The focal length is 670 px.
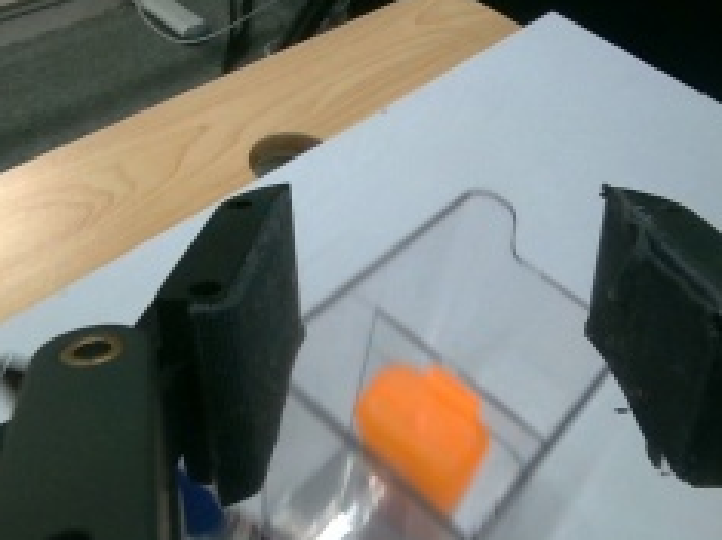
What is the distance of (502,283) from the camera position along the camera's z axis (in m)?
0.209

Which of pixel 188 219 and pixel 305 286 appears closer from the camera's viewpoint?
pixel 305 286

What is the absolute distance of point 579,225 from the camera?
13.38 inches

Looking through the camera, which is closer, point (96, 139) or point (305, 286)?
point (305, 286)

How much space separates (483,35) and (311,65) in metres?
0.143

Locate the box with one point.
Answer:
(474, 397)

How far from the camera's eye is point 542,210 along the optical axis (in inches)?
13.56

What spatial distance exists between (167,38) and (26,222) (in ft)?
4.378

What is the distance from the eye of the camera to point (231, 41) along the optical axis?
1552 millimetres

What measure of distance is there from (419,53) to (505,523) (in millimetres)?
342

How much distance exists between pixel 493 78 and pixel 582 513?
281 mm

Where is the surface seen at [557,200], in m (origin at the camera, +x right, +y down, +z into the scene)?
(0.105, -0.037, 0.351)

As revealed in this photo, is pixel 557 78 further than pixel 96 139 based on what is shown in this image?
Yes

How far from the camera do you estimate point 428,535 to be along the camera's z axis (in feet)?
0.727

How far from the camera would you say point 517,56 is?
44.4cm

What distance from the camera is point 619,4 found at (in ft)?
3.331

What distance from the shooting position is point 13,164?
1.216 m

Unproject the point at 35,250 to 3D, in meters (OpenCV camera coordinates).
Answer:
(-0.148, -0.009, 0.313)
